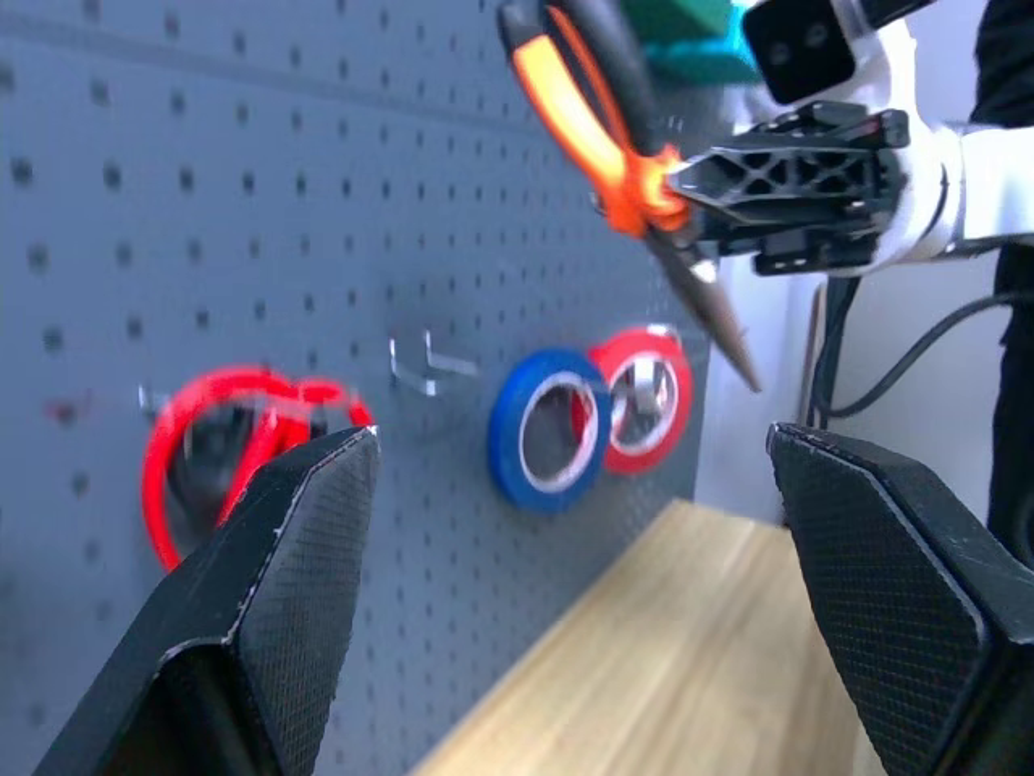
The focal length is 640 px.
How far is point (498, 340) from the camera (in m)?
0.396
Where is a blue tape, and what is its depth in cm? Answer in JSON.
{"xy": [546, 371], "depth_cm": 41.3}
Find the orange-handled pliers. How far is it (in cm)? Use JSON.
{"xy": [626, 160], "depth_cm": 19.9}
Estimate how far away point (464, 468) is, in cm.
38.5
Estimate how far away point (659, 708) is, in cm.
44.8
